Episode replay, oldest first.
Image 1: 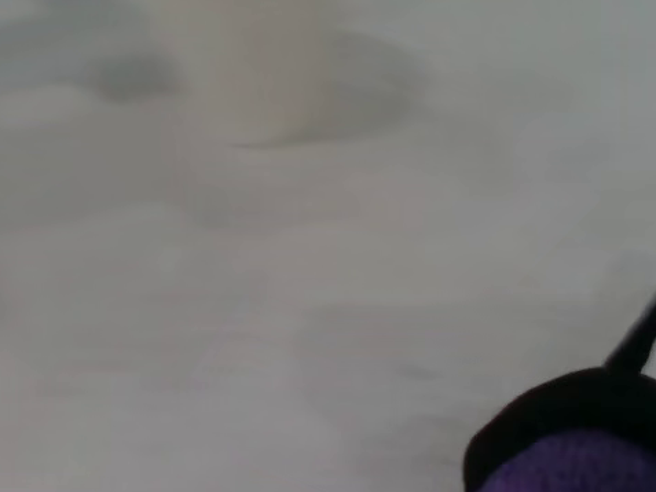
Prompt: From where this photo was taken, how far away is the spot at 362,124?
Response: 13.7 in

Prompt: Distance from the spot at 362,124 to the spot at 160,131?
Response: 3.3 in

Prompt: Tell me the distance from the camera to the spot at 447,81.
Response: 14.3 in

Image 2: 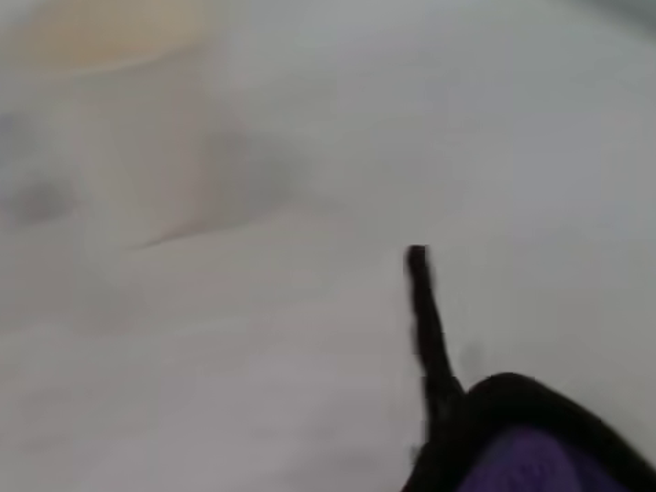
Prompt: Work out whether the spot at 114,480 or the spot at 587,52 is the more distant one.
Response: The spot at 587,52

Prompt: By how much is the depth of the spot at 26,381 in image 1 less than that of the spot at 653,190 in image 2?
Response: 2.9 in

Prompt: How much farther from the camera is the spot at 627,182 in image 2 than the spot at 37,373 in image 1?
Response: 3.0 in

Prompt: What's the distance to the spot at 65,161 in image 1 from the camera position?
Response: 13.5 in

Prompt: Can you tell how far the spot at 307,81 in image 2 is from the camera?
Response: 17.4 in

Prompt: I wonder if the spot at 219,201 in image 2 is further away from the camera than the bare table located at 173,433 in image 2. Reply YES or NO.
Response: YES

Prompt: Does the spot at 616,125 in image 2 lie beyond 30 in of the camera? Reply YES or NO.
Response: NO

